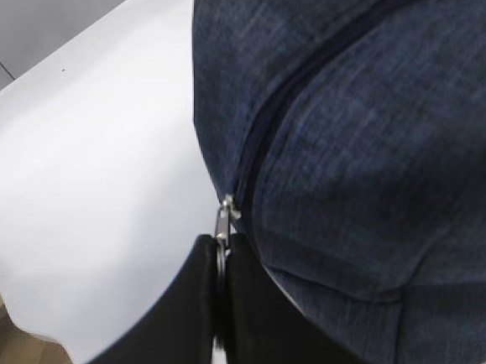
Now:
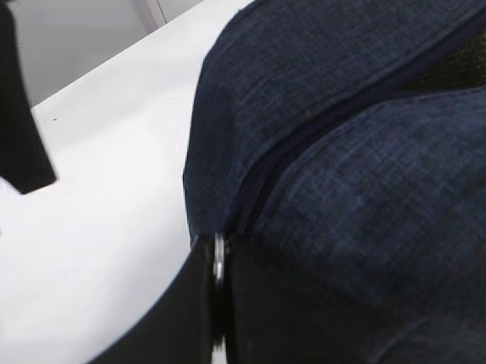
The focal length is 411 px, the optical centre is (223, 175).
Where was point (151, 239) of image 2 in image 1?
[159, 179]
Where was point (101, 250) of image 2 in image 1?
[110, 192]
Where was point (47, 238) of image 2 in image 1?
[56, 186]
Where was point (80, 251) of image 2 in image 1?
[88, 195]
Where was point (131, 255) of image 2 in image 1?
[139, 195]
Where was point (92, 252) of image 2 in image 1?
[101, 195]
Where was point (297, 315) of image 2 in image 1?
on the gripper
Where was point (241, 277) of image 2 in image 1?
on the gripper
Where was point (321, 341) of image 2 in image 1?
on the gripper
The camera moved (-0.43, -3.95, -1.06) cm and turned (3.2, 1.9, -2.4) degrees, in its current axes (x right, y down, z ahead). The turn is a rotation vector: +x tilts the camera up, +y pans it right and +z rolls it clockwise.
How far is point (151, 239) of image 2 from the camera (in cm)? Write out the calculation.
Match in image 1: (159, 179)
Lens distortion: small
Corrected for the turn = (159, 179) rotated by (-3.2, -1.9, 2.4) degrees = (144, 199)
Disparity in y = 199 − 239 = -40 px
Pixels from centre = 199 − 175 = 24 px
Depth = (focal length × move down − pixels from centre × move ahead) / disparity = (411 × (-3.95) − 24 × (-1.06)) / (-40) = (-1623.45 − (-25.44)) / (-40) = -1598.01 / (-40) = 40.0 cm
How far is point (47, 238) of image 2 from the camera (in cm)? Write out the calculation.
Match in image 1: (56, 186)
Lens distortion: small
Corrected for the turn = (56, 186) rotated by (-3.2, -1.9, 2.4) degrees = (39, 202)
Disparity in y = 202 − 238 = -36 px
Pixels from centre = 202 − 175 = 27 px
Depth = (focal length × move down − pixels from centre × move ahead) / disparity = (411 × (-3.95) − 27 × (-1.06)) / (-36) = (-1623.45 − (-28.62)) / (-36) = -1594.83 / (-36) = 44.3 cm
